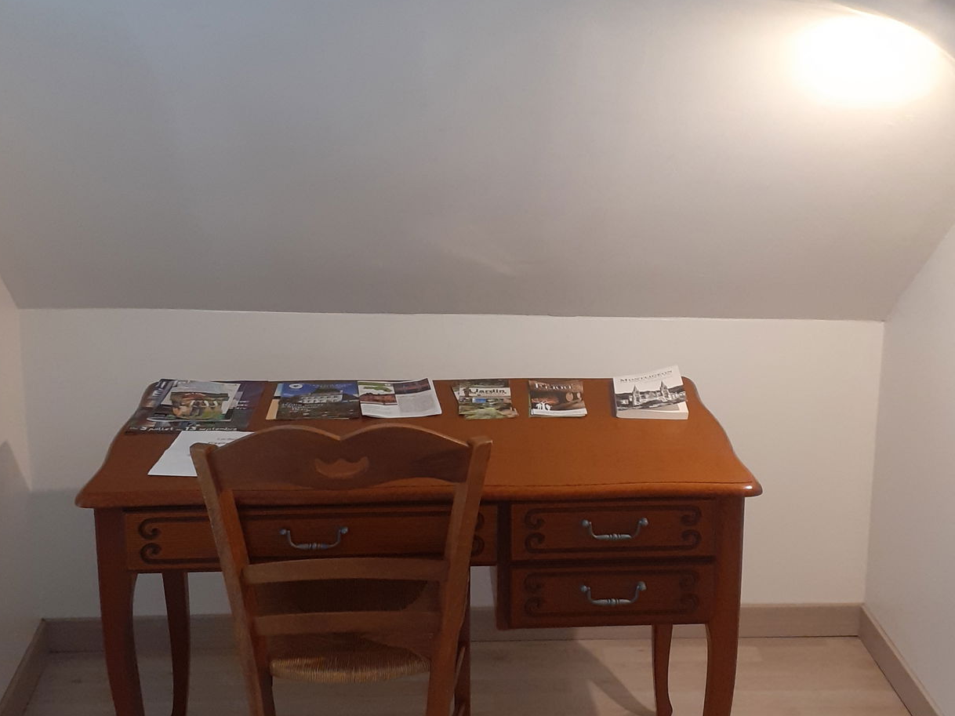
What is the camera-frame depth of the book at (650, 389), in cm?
254.4
